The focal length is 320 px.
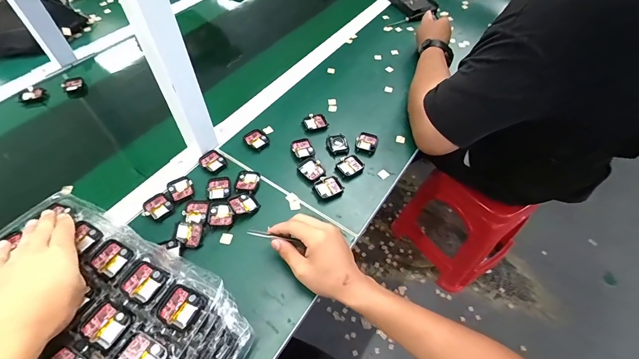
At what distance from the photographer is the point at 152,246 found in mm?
375

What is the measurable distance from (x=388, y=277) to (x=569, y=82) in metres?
0.903

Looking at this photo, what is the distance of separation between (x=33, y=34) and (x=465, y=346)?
3.160 ft

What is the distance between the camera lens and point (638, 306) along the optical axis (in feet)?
3.974

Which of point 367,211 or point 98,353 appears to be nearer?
point 98,353

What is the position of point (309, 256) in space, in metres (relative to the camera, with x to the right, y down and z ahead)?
(-0.013, 0.099, 0.414)

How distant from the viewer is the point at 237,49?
1332mm

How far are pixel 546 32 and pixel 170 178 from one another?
0.587m

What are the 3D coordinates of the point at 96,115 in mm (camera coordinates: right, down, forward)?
(-579, -165, 834)

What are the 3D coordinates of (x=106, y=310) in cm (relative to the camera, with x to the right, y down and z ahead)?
(-21.8, 13.4, 32.8)

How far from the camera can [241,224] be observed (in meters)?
0.496

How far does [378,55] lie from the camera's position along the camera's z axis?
77.1cm

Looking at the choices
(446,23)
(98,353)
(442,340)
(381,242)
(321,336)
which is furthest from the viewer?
(381,242)

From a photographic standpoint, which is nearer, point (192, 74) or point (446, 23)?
point (192, 74)

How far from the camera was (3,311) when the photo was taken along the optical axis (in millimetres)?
261

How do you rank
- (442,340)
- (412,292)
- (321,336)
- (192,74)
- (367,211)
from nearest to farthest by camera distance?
(442,340) < (192,74) < (367,211) < (321,336) < (412,292)

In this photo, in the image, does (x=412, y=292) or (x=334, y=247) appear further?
(x=412, y=292)

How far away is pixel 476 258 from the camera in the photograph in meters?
1.138

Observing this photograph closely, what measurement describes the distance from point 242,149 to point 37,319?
367 mm

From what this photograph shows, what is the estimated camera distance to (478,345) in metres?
0.401

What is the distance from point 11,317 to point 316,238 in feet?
0.951

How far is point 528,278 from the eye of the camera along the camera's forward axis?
4.070 ft

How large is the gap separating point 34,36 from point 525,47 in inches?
36.41
